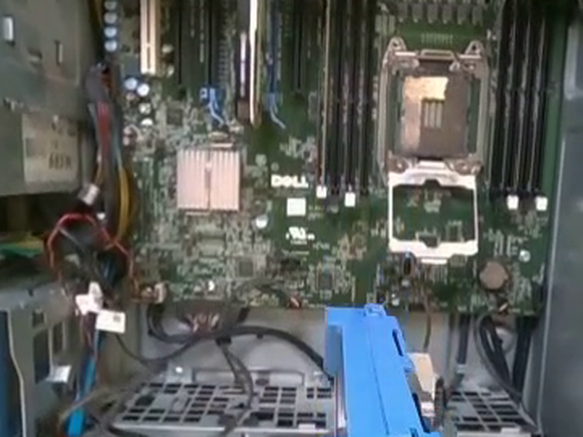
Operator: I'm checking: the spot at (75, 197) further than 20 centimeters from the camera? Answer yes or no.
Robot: Yes.
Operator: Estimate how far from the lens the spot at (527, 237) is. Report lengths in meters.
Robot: 0.459 meters.
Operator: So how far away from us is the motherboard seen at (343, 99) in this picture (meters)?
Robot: 0.454 meters.
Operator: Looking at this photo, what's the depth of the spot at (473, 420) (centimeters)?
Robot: 41.5 centimeters.
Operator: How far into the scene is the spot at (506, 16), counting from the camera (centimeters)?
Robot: 44.6 centimeters.
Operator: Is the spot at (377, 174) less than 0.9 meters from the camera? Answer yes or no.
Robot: Yes.
